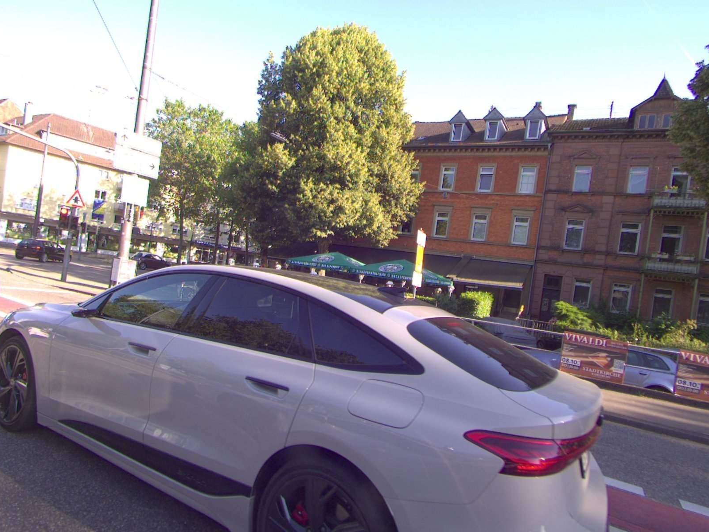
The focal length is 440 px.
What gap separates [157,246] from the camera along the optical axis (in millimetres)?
63317

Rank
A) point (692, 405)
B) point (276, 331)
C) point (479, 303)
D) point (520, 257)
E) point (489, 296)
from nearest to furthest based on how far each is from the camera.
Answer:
point (276, 331), point (692, 405), point (479, 303), point (489, 296), point (520, 257)

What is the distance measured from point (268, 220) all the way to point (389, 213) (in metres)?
9.75

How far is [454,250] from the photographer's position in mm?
32627

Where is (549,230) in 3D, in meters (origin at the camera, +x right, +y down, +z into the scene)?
(12.91, -2.23, 29.69)

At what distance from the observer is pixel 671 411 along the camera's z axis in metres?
7.69

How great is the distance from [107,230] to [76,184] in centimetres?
648

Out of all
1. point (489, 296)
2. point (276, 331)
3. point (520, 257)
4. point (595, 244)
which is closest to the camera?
point (276, 331)

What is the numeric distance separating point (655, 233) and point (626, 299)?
412cm

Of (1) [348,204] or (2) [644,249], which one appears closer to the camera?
(1) [348,204]

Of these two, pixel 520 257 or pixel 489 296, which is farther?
pixel 520 257

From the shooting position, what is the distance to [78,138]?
57.3 metres

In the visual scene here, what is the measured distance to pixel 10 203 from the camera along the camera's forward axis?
50432 millimetres

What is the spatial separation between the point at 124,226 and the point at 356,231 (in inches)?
1758

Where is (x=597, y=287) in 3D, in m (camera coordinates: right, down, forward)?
(15.32, 1.32, 28.20)

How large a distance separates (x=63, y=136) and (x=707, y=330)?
66.4 metres

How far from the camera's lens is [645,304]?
27051mm

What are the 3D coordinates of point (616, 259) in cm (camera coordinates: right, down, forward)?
(1627, -36, 2795)

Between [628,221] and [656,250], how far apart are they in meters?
2.31

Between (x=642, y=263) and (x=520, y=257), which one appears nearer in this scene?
(x=642, y=263)

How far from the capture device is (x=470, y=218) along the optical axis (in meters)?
32.3

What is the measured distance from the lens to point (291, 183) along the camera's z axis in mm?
26645

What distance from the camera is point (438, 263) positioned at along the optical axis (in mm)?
31886
